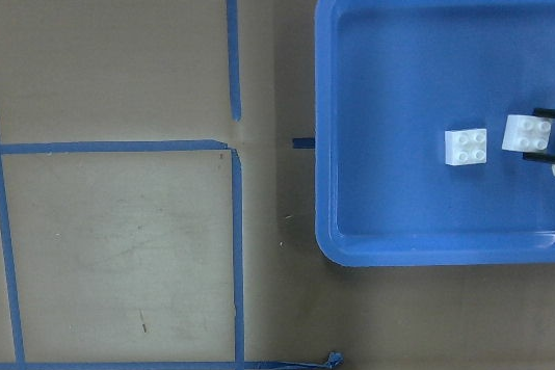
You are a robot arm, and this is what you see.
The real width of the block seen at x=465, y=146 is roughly 4 cm.
